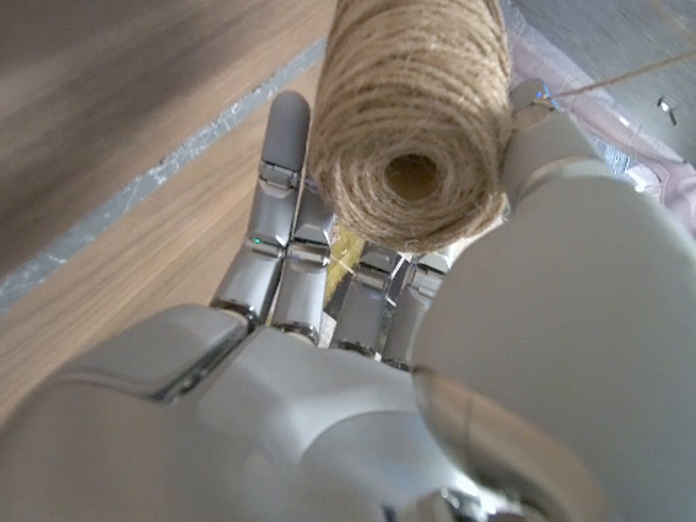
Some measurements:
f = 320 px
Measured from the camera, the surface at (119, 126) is 17.4 centimetres away.
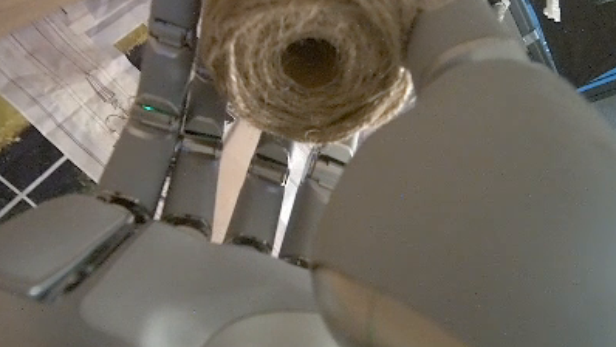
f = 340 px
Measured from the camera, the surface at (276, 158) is 13.6 centimetres away.
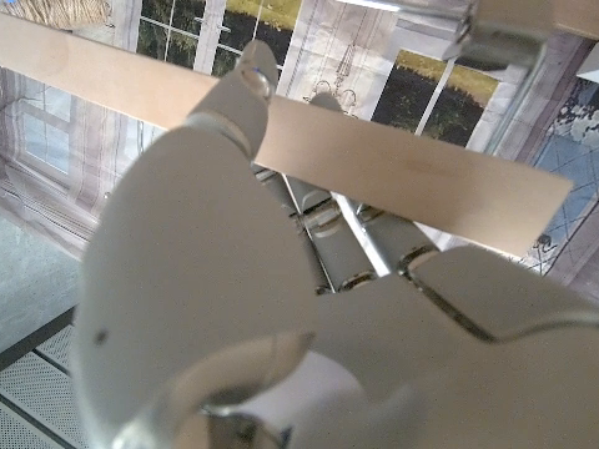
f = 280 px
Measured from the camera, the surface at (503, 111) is 51.8 centimetres away.
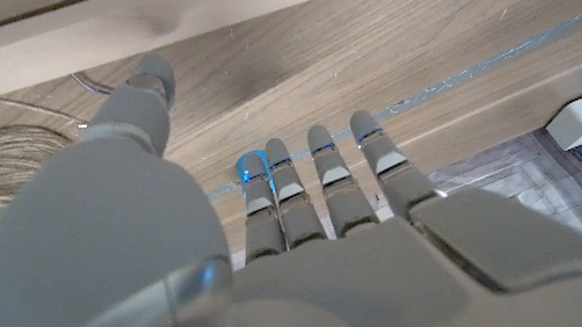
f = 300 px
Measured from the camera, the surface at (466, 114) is 41.6 centimetres away.
